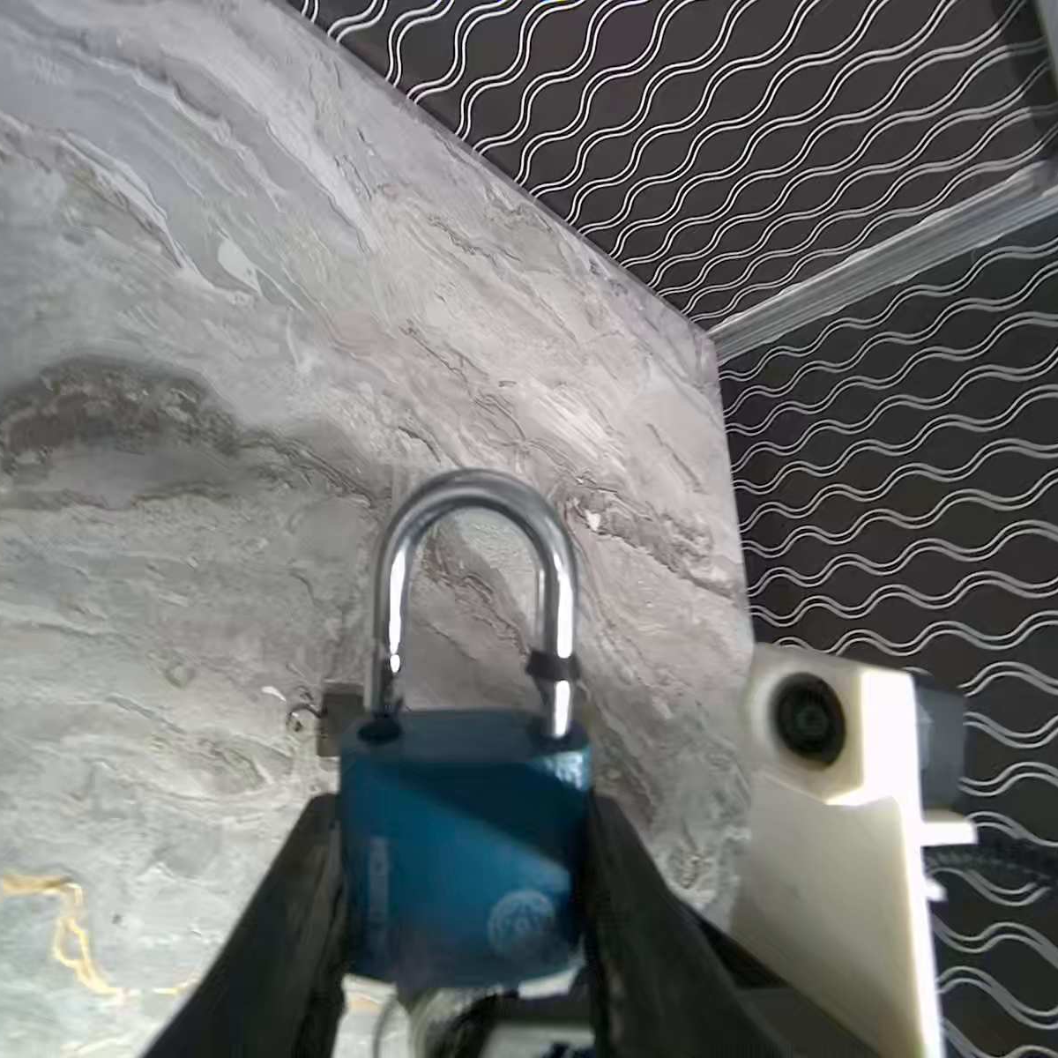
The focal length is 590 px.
Can I get the width of the blue padlock?
1) 6.1 centimetres 2) 10.4 centimetres 3) 2.1 centimetres 4) 3.6 centimetres
4

Camera distance of the blue padlock?
1) 3.9 centimetres 2) 8.5 centimetres 3) 0.8 centimetres 4) 1.8 centimetres
2

